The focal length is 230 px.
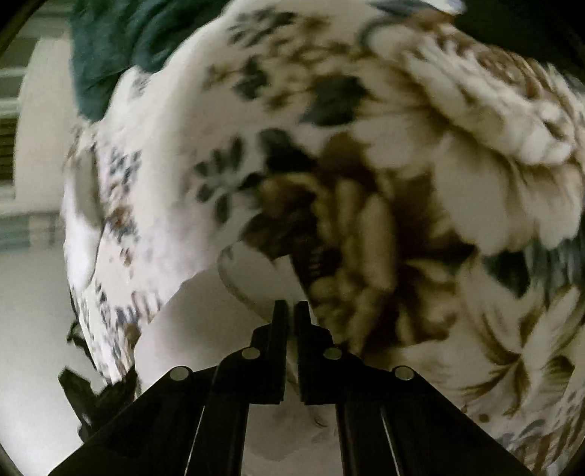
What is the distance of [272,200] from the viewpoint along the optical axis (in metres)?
0.163

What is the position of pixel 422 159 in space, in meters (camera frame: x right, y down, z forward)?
(0.075, -0.046, 0.114)

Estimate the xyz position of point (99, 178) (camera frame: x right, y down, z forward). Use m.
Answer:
(-0.435, -0.140, 0.375)

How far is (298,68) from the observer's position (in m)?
0.147

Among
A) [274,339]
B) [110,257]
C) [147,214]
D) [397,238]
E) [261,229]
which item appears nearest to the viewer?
[274,339]

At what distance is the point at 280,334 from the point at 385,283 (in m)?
0.072

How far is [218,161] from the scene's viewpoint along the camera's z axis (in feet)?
0.617

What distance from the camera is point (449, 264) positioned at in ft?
0.357

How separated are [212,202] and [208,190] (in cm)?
1.2

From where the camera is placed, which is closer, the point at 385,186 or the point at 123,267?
the point at 385,186

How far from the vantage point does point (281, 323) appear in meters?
0.101

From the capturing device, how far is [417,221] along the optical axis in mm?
117

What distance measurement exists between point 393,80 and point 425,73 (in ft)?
0.078

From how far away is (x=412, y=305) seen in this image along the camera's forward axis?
4.70 inches

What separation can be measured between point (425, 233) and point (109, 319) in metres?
0.613

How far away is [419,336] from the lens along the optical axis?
0.117 meters

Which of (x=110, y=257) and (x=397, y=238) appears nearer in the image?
(x=397, y=238)
